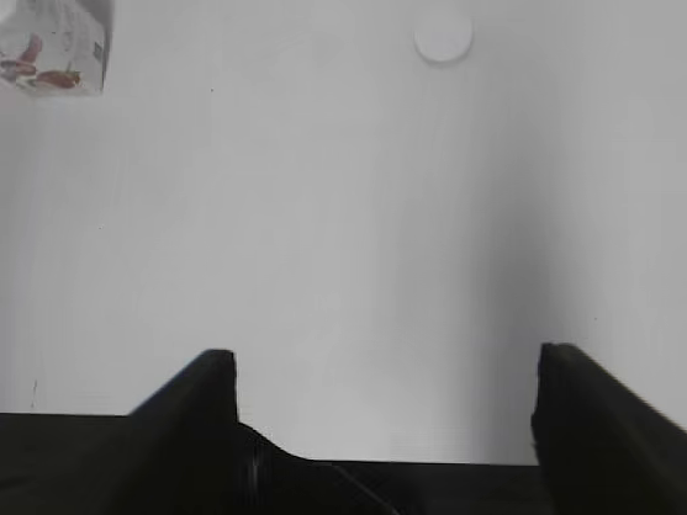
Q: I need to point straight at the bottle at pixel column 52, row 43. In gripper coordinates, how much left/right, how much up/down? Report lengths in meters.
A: left 0.198 m and up 0.043 m
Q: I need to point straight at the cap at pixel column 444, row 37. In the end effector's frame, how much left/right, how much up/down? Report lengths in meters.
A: right 0.044 m and up 0.044 m
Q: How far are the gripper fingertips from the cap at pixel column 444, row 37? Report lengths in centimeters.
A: approx. 33.6 cm
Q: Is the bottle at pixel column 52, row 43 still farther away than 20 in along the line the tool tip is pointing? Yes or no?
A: no
